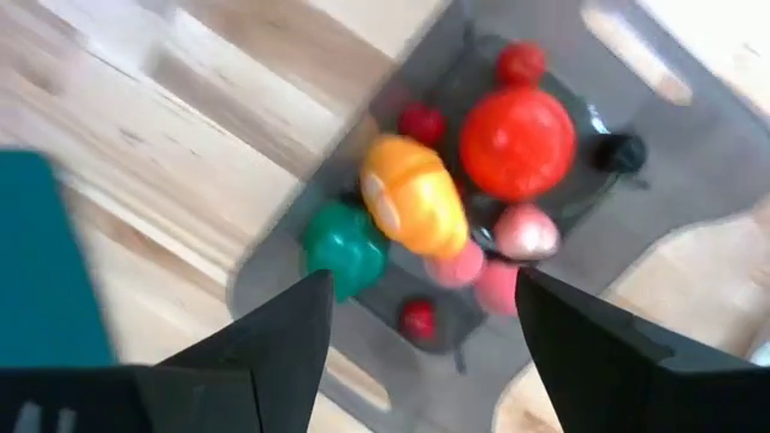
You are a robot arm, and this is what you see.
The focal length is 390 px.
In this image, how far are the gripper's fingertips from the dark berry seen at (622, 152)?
I estimate 153 millimeters.
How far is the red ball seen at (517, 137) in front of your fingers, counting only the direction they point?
87 millimeters forward.
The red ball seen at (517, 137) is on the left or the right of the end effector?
Right!
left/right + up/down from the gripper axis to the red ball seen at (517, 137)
You'd move 47 millimeters right and 27 millimeters up.
